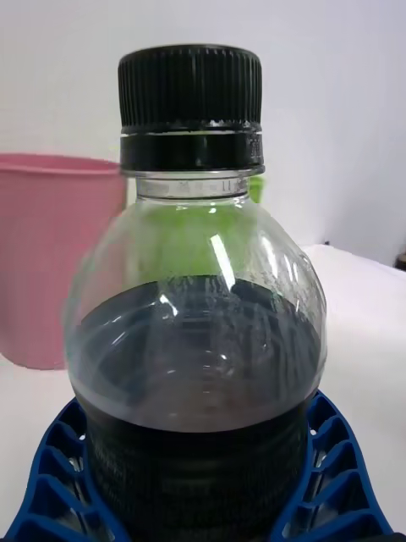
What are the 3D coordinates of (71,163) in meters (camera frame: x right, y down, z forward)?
(-0.167, -0.141, 0.425)

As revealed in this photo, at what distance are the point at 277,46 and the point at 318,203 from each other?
16.34 inches

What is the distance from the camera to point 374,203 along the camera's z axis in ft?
3.628

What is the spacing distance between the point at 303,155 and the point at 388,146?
0.399m

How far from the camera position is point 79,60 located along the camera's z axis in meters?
0.449

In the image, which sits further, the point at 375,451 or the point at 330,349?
the point at 330,349

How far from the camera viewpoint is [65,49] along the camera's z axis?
1.427ft

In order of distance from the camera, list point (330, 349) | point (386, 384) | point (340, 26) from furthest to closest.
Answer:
point (340, 26)
point (330, 349)
point (386, 384)

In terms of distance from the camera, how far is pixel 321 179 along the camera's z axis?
0.882m

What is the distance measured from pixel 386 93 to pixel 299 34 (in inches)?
15.53

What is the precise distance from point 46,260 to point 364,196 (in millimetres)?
1013

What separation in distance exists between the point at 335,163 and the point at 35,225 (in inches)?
32.00

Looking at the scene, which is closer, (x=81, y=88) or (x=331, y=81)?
(x=81, y=88)

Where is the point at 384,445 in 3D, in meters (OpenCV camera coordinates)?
(0.166, 0.157, 0.299)

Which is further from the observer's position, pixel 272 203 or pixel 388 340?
pixel 272 203

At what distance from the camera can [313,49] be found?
684mm

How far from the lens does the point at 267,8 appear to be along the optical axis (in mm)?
585

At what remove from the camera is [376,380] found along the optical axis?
407 mm

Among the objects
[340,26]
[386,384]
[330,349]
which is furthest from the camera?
[340,26]

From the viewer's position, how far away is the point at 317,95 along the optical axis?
74.3 cm

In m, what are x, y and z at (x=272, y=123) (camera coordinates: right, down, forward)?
(0.151, -0.317, 0.702)

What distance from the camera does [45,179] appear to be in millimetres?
287

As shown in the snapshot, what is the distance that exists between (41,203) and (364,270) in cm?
77.8
